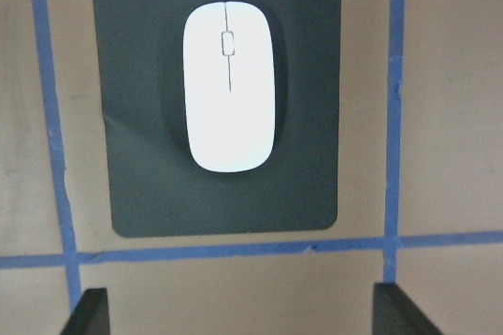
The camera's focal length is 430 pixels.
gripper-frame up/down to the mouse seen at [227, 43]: up 0.105 metres
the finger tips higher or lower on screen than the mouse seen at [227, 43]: lower
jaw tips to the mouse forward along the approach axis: 0.138 metres
